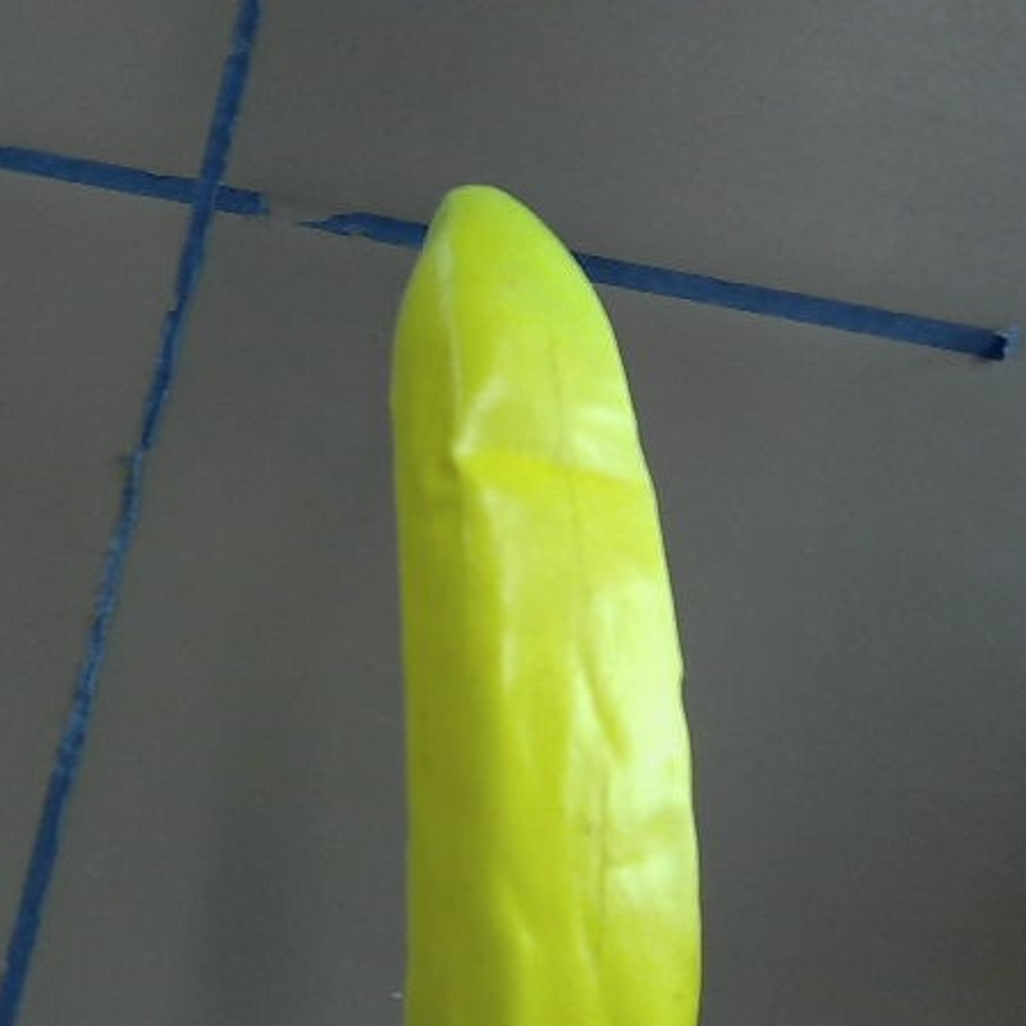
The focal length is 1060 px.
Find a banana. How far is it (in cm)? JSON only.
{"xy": [554, 846], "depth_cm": 12.0}
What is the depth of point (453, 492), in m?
0.13
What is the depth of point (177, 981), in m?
0.40
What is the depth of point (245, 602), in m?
0.41
